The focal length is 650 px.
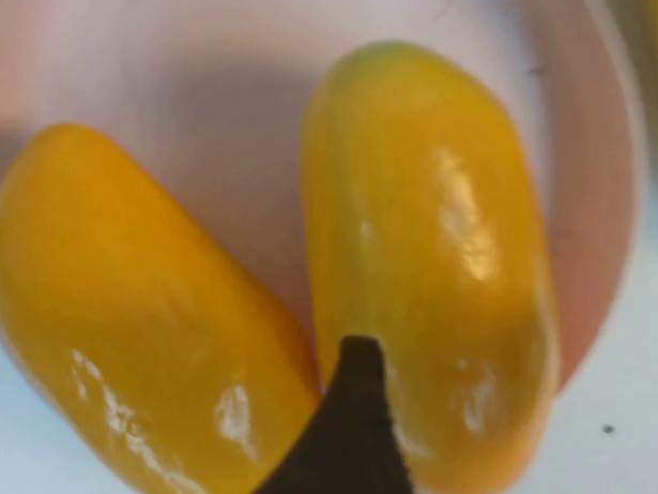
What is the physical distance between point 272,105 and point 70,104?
0.194 ft

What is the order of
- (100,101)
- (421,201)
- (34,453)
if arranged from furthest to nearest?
1. (34,453)
2. (100,101)
3. (421,201)

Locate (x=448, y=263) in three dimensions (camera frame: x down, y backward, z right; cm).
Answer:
(0.3, -13.6, 2.5)

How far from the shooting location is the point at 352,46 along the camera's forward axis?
183mm

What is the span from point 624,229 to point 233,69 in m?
0.125

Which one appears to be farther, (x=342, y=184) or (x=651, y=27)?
(x=651, y=27)

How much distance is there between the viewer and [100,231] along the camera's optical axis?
0.524ft

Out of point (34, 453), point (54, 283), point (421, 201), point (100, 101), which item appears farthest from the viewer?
point (34, 453)

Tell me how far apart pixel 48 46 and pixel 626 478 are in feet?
0.746

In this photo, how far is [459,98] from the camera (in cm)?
14.1

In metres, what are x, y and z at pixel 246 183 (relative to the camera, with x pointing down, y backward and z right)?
(-0.019, -0.198, -0.025)

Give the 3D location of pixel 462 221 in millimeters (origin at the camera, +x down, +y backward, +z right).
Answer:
(-5, -136, 28)

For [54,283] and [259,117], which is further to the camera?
[259,117]

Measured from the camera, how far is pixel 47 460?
23.9 centimetres

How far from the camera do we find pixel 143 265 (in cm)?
16.2

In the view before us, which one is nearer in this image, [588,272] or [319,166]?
[319,166]

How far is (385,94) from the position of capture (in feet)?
0.455

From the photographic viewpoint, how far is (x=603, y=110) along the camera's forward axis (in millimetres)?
175

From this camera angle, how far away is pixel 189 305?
16.4cm

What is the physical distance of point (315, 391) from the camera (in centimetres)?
17.9

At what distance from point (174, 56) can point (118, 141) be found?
31mm

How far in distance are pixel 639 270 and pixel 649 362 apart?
0.105ft

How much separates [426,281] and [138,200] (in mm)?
78
